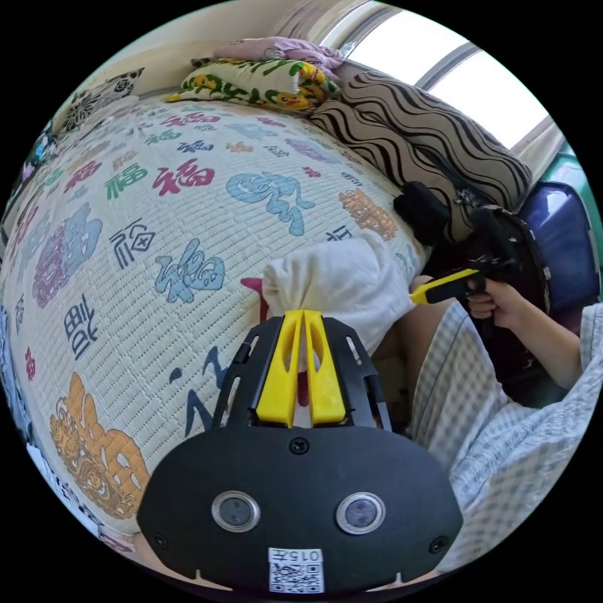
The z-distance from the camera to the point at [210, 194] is 20 cm.
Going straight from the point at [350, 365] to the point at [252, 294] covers 14 cm.
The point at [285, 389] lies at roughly 7 cm from the camera.
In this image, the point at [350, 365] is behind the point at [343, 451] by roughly 4 cm.
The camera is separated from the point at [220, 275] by 18 cm.
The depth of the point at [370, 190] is 42 cm.
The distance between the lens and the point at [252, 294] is 18 cm.
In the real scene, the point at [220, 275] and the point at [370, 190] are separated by 47 cm, point to point.
